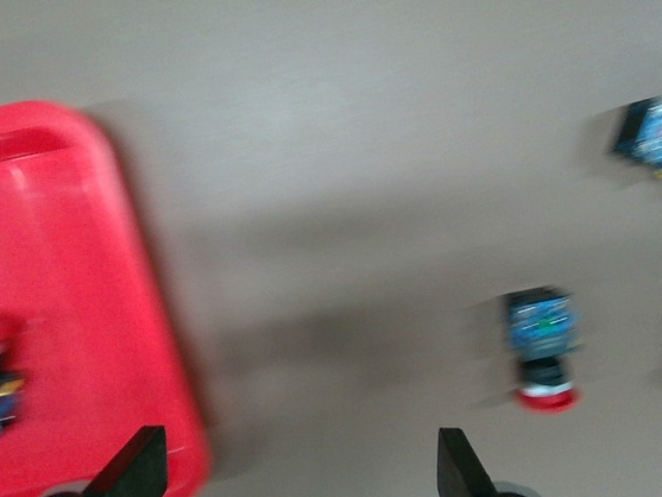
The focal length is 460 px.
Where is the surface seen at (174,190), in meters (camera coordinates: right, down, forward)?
(-0.098, -0.036, 0.289)

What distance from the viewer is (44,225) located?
11.34 inches

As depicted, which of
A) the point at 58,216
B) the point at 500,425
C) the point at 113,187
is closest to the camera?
the point at 113,187

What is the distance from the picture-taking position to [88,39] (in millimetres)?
272

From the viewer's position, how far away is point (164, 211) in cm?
29.1

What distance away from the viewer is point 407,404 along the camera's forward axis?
0.323 m

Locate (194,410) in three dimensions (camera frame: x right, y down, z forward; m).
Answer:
(-0.095, 0.113, 0.317)

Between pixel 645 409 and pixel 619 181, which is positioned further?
pixel 645 409

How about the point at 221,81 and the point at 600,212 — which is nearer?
the point at 221,81

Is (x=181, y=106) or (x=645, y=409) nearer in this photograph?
(x=181, y=106)

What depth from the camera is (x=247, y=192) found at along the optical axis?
0.957 ft

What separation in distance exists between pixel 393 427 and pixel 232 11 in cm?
29.2

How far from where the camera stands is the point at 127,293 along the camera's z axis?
298 millimetres

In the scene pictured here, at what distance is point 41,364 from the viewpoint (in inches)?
11.96

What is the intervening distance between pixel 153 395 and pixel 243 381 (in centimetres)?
6.2

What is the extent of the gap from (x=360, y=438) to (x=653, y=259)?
0.239m

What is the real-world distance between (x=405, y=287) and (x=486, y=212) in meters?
0.072

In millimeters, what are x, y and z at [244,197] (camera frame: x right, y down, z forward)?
(-55, -32, 292)

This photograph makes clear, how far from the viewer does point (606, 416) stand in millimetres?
334

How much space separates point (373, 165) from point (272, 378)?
0.519ft

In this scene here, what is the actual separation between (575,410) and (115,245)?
33.5cm

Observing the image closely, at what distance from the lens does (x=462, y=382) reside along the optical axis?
12.71 inches

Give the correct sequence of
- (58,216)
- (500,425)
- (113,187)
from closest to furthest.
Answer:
(113,187)
(58,216)
(500,425)
